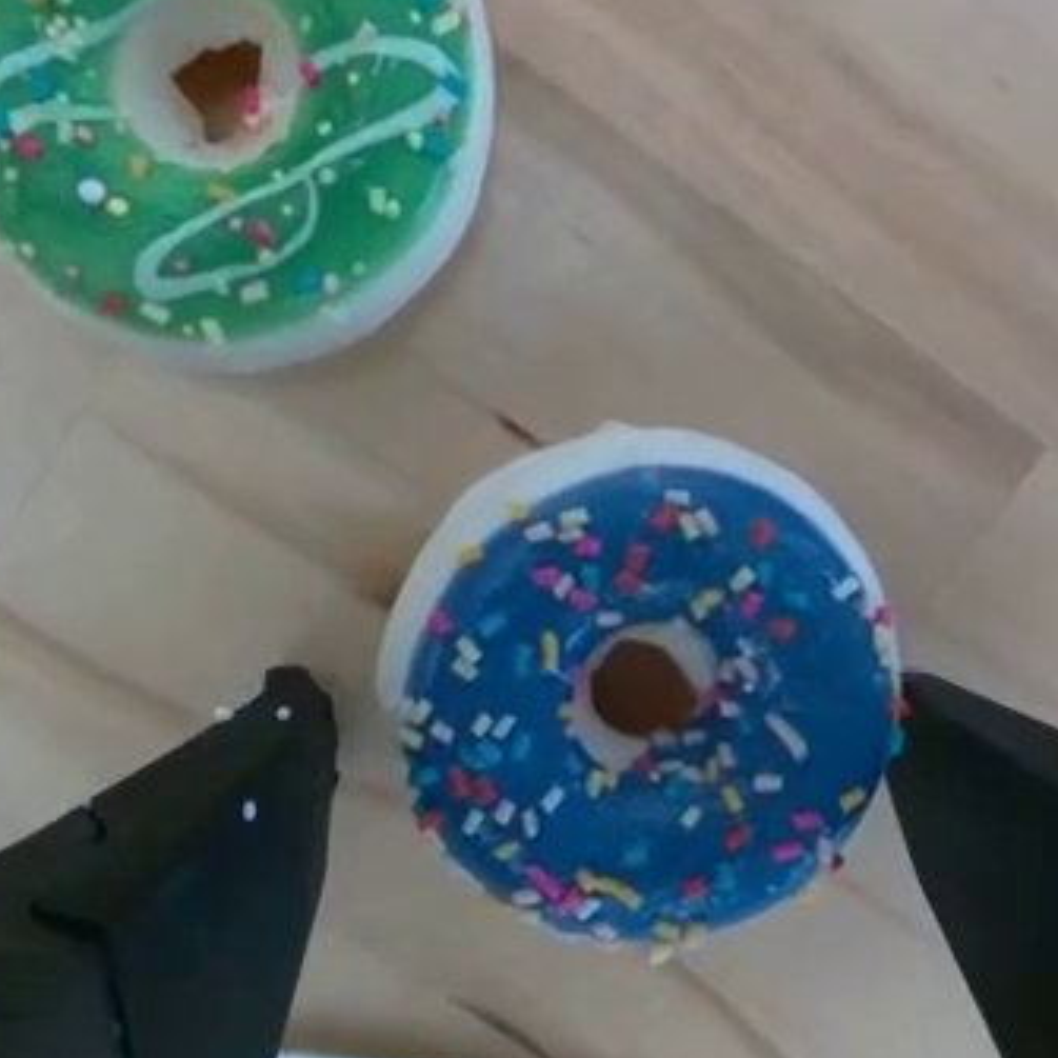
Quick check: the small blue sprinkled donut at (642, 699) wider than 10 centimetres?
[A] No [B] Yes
A
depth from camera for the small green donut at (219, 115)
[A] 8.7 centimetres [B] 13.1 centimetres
A
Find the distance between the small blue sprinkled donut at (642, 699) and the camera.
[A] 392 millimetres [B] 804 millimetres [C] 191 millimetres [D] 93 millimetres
D
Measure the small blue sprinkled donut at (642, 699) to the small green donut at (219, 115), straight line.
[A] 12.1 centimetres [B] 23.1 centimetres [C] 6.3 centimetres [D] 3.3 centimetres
C
